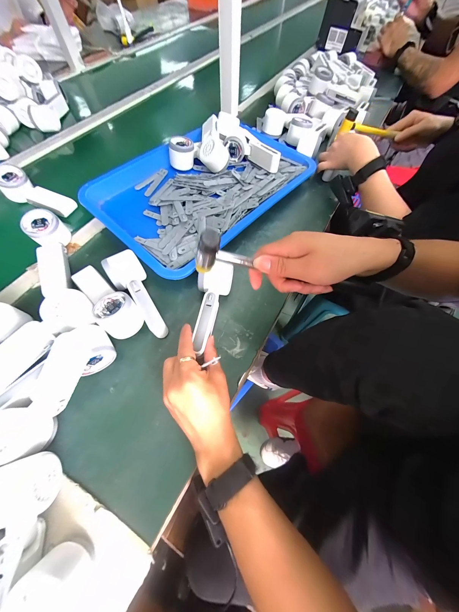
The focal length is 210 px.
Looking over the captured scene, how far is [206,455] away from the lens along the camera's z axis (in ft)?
0.820

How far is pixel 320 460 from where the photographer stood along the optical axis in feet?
1.596

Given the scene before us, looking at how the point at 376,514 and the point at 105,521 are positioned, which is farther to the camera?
the point at 376,514

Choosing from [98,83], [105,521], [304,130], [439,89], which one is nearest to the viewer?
[105,521]

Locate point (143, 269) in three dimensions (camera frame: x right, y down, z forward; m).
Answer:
(-0.156, -0.067, 0.390)

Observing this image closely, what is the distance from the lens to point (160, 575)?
68.2 cm

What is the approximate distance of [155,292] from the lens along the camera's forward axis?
39.0 centimetres

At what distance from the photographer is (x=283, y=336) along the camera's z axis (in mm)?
1130

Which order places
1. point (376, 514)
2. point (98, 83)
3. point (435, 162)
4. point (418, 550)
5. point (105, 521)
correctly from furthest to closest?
point (98, 83) > point (435, 162) > point (376, 514) > point (418, 550) > point (105, 521)

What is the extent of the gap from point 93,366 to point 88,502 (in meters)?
0.163

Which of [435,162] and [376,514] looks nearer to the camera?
[376,514]

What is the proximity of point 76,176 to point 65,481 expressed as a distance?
5.097 ft

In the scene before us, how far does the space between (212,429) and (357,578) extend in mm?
383

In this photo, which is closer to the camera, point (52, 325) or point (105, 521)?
point (105, 521)

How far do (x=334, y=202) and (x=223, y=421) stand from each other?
536mm

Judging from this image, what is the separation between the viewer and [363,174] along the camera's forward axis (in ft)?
1.439

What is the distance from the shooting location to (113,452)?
283 mm

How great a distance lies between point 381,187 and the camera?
43.2 centimetres

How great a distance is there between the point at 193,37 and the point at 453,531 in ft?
6.847

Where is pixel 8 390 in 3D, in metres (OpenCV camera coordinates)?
(-0.286, 0.110, 0.279)

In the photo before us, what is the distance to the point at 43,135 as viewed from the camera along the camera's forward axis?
0.671m

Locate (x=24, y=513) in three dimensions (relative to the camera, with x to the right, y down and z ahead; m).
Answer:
(-0.222, 0.225, 0.233)

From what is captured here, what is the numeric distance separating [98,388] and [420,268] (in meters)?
0.504
